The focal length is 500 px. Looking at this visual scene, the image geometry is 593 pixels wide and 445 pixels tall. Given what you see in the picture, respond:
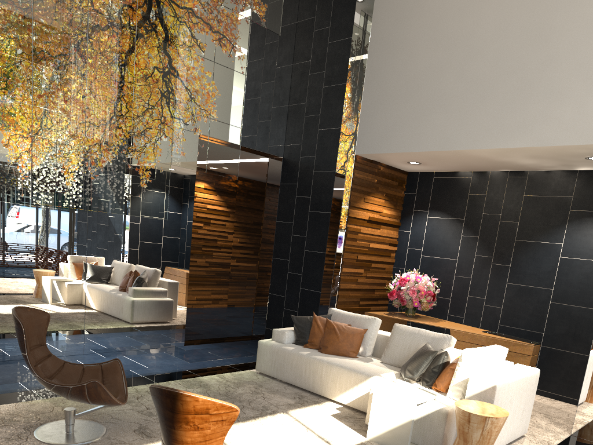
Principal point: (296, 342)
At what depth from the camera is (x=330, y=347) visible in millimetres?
5444

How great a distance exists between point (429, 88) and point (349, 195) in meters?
1.57

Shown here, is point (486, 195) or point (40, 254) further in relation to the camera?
point (486, 195)

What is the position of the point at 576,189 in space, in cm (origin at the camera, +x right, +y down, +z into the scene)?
(336, -183, 599)

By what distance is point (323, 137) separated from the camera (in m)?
6.96

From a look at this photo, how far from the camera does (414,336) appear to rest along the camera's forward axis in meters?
5.15

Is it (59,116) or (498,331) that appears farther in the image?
(498,331)

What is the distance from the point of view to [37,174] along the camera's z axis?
4336 mm

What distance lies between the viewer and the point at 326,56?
6829 mm

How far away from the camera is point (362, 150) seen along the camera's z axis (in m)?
6.52

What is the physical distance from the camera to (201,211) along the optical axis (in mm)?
10108

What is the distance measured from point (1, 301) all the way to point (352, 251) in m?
4.33

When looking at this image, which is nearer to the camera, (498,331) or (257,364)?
(257,364)

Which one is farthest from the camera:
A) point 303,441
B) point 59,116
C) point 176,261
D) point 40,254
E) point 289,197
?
point 289,197

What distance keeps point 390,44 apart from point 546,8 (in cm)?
183

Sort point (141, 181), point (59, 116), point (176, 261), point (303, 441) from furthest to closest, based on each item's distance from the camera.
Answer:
point (176, 261)
point (141, 181)
point (59, 116)
point (303, 441)

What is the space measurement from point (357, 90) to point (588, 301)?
3.92m

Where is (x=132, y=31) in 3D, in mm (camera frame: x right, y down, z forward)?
(-1528, -2893, 4648)

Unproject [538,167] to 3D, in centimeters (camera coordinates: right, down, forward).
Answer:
(296, -214, 611)

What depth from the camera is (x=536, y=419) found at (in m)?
5.40

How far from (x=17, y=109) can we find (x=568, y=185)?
5.92 meters

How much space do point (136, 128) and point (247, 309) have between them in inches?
255

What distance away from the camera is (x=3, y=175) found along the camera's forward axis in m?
4.95
